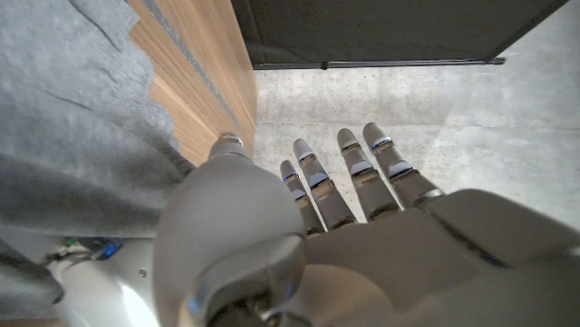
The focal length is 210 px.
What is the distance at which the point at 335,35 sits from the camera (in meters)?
0.650

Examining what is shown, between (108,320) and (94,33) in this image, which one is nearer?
(108,320)

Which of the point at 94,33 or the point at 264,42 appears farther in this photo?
the point at 264,42

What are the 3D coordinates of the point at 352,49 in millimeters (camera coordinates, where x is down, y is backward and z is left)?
(-335, -702, -201)

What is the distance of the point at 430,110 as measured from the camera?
0.807m

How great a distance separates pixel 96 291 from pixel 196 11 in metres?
0.429

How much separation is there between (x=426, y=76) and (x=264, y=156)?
67.8 centimetres

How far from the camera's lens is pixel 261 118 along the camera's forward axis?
837 mm

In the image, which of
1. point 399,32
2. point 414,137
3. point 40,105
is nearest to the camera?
point 40,105

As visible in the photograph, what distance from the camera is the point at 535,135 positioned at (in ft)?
2.489

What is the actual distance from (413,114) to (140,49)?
84.9 centimetres

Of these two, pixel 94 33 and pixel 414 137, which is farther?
pixel 414 137

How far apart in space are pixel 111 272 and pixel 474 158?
3.280 feet

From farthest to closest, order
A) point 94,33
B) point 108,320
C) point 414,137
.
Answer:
point 414,137 > point 94,33 > point 108,320

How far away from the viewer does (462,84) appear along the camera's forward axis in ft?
2.677

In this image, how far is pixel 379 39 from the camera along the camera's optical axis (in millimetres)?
657

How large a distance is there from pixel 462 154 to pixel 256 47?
2.617 ft

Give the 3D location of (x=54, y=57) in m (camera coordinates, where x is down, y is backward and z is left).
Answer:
(-0.072, -0.157, 0.175)

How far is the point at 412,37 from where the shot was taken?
645mm

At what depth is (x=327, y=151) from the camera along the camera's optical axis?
0.796 m

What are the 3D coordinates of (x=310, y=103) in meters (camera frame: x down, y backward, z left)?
(-0.212, -0.834, -0.080)

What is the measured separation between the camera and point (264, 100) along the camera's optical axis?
85.0cm

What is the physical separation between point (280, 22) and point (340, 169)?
0.471 m
